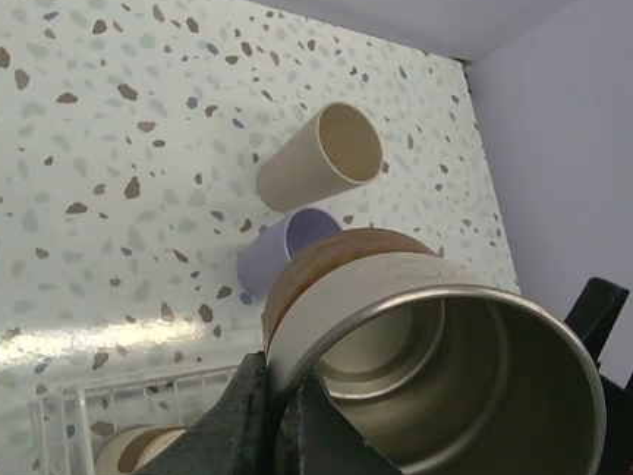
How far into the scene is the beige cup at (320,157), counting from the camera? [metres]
0.542 metres
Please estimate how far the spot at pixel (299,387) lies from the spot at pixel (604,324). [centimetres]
25.2 centimetres
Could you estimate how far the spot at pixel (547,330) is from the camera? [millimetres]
131 millimetres
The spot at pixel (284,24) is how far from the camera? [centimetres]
74.8 centimetres
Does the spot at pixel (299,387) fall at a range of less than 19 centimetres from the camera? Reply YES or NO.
YES
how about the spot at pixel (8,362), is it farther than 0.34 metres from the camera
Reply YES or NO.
YES
